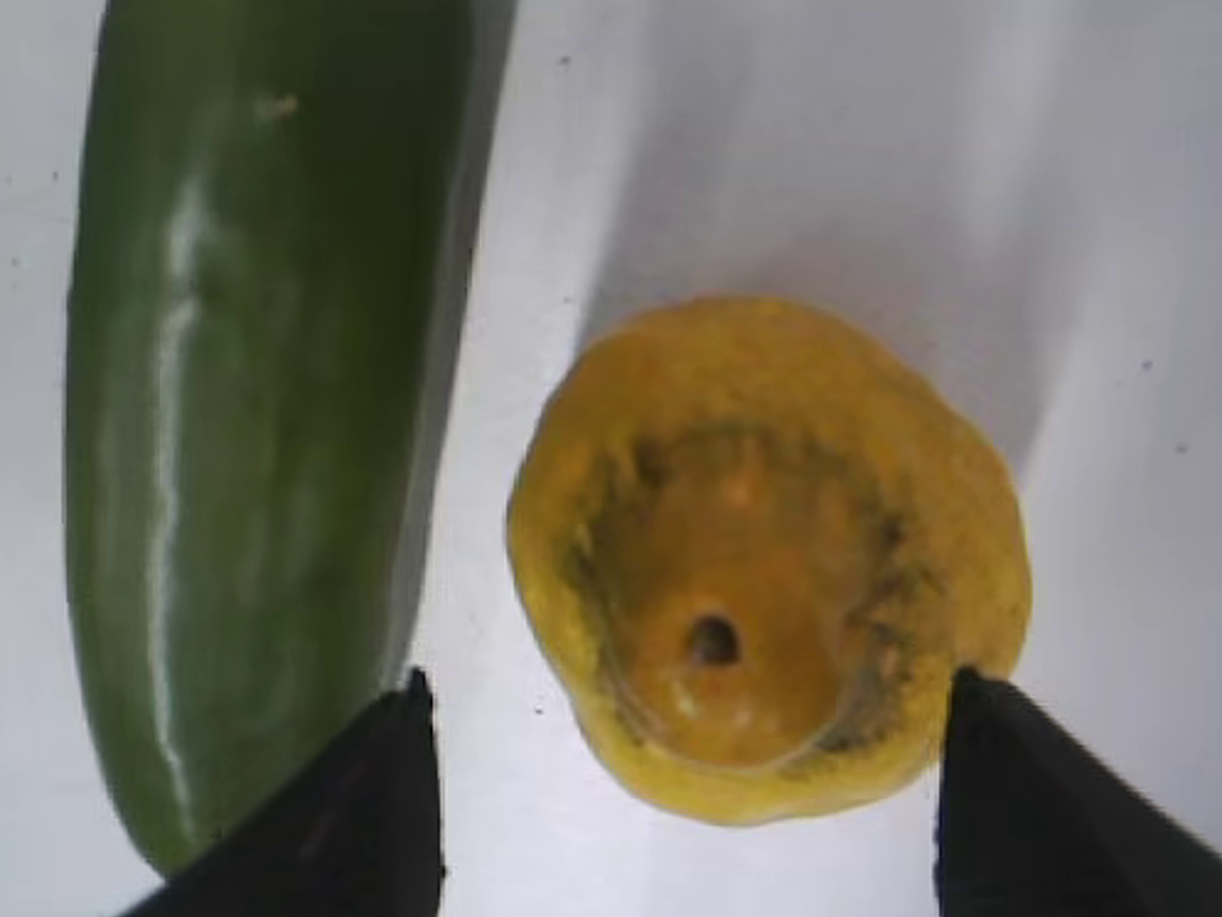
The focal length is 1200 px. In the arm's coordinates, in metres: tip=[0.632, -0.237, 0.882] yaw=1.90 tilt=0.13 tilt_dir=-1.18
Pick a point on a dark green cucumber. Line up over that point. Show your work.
Dark green cucumber: pixel (276, 119)
Where the gripper would land: (687, 771)
Offset right in the image ≈ -0.052 m
Offset up in the image ≈ 0.057 m
Image right, in the arm's axes = (cos(yaw), sin(yaw)) = (cos(1.90), sin(1.90)) = (-0.323, 0.946)
Image up, in the arm's axes = (-sin(yaw), cos(yaw)) = (-0.946, -0.323)
Move = offset right * image right + offset up * image up = -0.052 * (-0.323, 0.946) + 0.057 * (-0.946, -0.323) = (-0.037, -0.068) m
New position = tip + move = (0.632, -0.237) + (-0.037, -0.068) = (0.595, -0.305) m
Distance to move = sqrt((-0.037)^2 + (-0.068)^2) = 0.077 m
Lined up already (within 0.02 m)? 0.077 >= 0.02, so no
